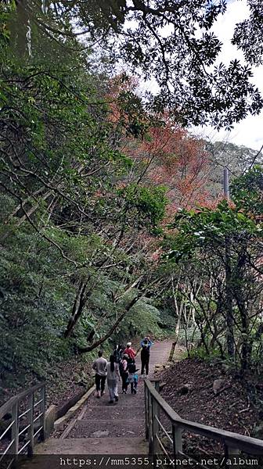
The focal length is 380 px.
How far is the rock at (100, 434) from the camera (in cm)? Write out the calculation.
Edges: (91, 435), (108, 434)
Physical size ≈ 28.8 cm
Apparent size = sqrt((108 - 91)^2 + (435 - 434)^2) = 17 px
Distance = focal length * physical size / apparent size = 380 * 28.8 / 17 = 643.8 cm
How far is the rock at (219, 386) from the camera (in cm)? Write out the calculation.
Edges: (219, 378), (215, 394)
Physical size ≈ 28.5 cm
Apparent size = sqrt((219 - 215)^2 + (394 - 378)^2) = 16 px
Distance = focal length * physical size / apparent size = 380 * 28.5 / 16 = 676.9 cm
